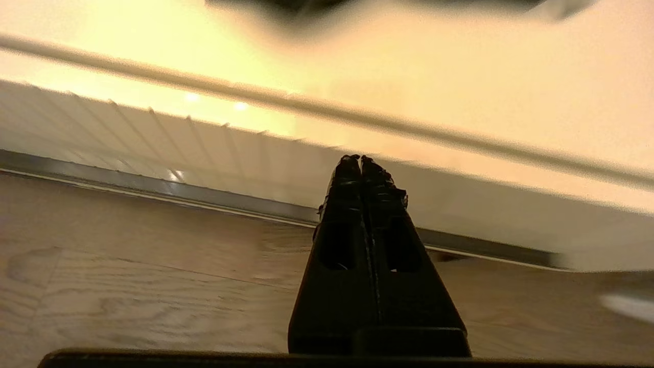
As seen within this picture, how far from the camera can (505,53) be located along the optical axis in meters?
0.208

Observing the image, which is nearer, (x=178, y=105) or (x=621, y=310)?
(x=178, y=105)

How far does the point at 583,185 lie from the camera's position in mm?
193

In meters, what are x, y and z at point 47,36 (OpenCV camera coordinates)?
(-0.144, -0.075, 0.166)

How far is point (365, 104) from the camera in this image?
183 mm

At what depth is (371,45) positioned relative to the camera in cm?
19.4

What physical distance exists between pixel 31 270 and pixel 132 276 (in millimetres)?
154

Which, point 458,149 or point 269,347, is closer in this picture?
point 458,149

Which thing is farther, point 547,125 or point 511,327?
point 511,327

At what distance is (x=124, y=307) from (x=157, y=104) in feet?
1.592

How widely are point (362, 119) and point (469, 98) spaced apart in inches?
2.64

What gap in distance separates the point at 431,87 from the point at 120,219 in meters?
0.566

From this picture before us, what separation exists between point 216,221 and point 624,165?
544 mm

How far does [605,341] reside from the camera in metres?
0.609

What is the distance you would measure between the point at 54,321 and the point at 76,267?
0.275 feet

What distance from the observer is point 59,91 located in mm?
169

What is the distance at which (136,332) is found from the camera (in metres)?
0.512

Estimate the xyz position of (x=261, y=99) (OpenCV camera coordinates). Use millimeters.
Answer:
(-37, -47, 180)

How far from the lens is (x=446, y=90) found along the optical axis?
0.193m

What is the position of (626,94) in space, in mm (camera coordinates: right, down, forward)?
(195, -59, 212)

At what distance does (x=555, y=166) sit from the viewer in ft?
0.637
